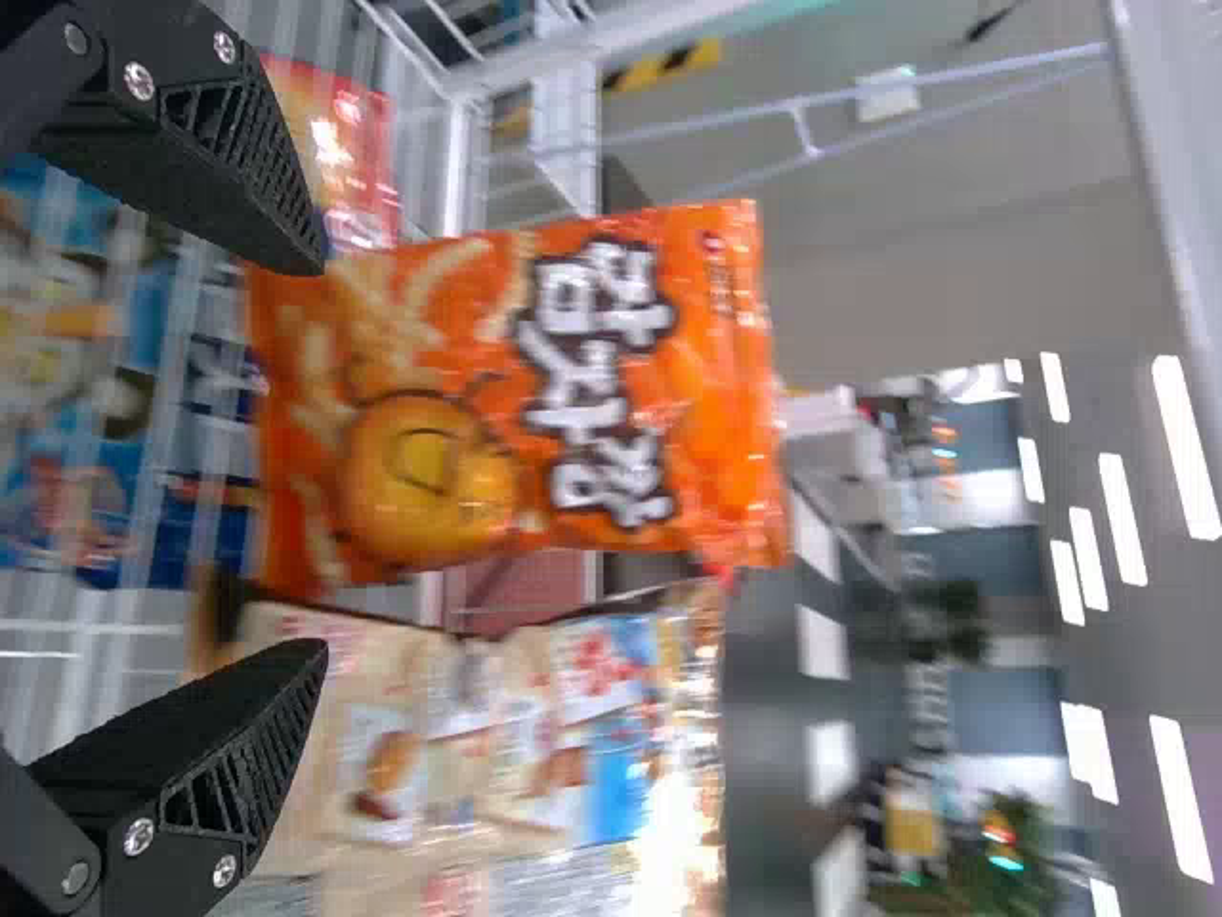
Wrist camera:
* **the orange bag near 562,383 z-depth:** 0.297 m
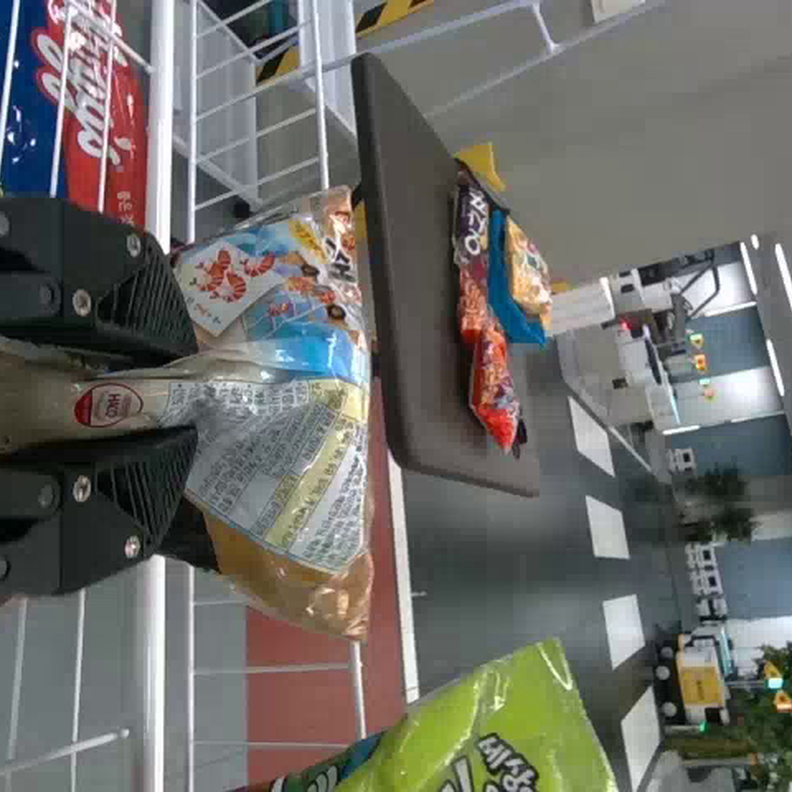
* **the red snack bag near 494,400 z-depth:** 1.169 m
